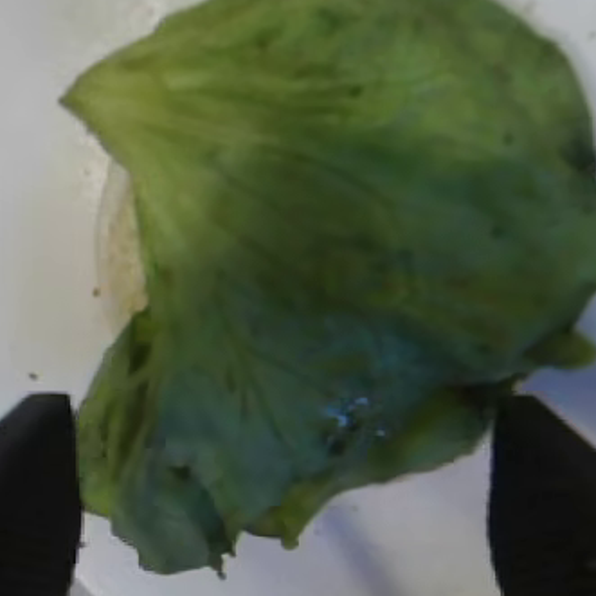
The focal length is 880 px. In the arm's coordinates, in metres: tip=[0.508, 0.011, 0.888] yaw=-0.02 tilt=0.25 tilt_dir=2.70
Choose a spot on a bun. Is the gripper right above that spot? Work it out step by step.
Bun: pixel (121, 247)
Where the gripper would land: (351, 304)
Gap right in the image ≈ -0.046 m
Gap up in the image ≈ 0.010 m
Image right, in the arm's axes = (cos(yaw), sin(yaw)) = (cos(-0.02), sin(-0.02)) = (1.000, -0.020)
Image up, in the arm's axes = (-sin(yaw), cos(yaw)) = (0.020, 1.000)
Move = gap right × image right + gap up × image up = -0.046 × (1.000, -0.020) + 0.010 × (0.020, 1.000) = (-0.046, 0.011) m
Target = tip + move = (0.508, 0.011) + (-0.046, 0.011) = (0.462, 0.022) m
Length of the move = √((-0.046)² + 0.011²) = 0.047 m
Lined up (within 0.02 m)? 0.047 ≥ 0.02, so no
